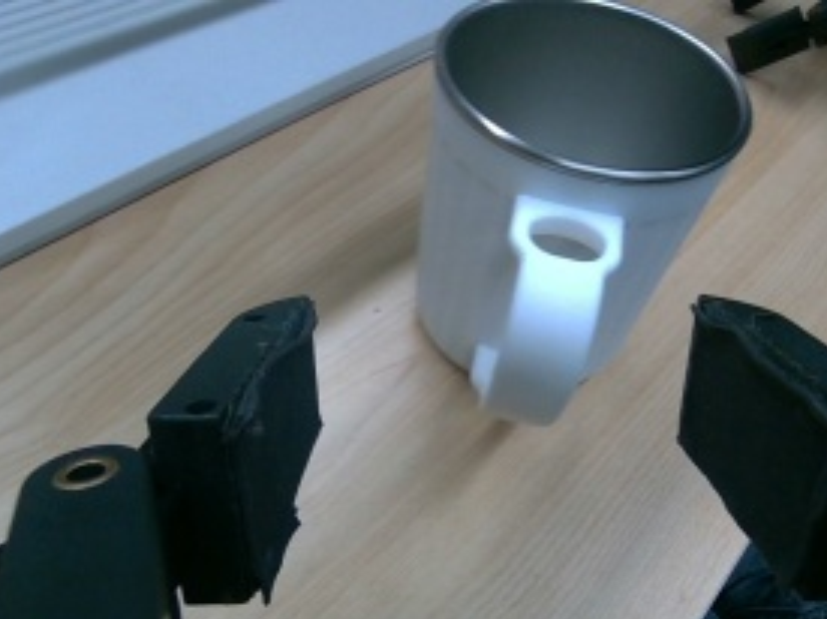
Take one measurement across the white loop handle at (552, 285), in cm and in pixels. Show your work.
Physical size ≈ 5.4 cm
Edge pixels: (516, 420), (574, 208)
Size in the image = sqrt((574 - 516)^2 + (420 - 208)^2) = 220 px
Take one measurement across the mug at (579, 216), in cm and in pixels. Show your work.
Physical size ≈ 7.5 cm
Edge pixels: (435, 129), (667, 269)
Size in the image = sqrt((667 - 435)^2 + (269 - 129)^2) = 271 px
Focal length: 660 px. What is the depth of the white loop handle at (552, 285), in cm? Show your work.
Distance from the camera = focal length * physical size / size in the image = 660 * 5.4 / 220 = 16.2 cm
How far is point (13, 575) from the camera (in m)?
0.059
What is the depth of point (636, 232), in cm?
16.6
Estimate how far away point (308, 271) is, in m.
0.254
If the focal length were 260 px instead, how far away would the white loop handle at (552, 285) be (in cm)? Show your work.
Distance from the camera = focal length * physical size / size in the image = 260 * 5.4 / 220 = 6.4 cm
